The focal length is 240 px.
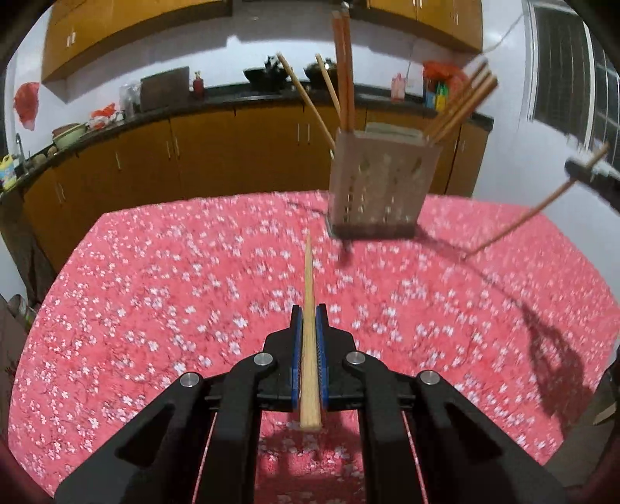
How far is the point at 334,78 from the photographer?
1.245 m

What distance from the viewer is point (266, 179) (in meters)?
1.392

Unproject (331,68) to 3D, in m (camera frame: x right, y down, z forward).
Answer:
(0.142, -1.163, 1.184)

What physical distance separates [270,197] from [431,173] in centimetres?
26.0

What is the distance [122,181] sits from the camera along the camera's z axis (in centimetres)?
113.5

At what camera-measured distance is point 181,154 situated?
1160mm

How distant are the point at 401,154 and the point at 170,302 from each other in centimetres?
30.5

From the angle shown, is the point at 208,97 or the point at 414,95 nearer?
the point at 208,97

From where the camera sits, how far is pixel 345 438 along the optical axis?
134 millimetres

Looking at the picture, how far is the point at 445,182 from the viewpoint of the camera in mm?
1641

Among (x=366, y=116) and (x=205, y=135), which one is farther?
(x=366, y=116)

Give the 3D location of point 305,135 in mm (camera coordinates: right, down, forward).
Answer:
(-24, -668, 1264)

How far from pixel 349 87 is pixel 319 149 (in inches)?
48.84

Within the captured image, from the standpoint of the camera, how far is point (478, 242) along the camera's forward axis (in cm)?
33.3

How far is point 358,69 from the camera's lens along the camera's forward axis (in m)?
1.483

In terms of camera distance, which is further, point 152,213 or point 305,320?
point 152,213

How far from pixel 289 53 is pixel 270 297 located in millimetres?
1865

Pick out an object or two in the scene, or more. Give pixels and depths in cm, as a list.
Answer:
- perforated metal utensil holder (374, 186): 27.5 cm
- pale chopstick (309, 310): 11.6 cm
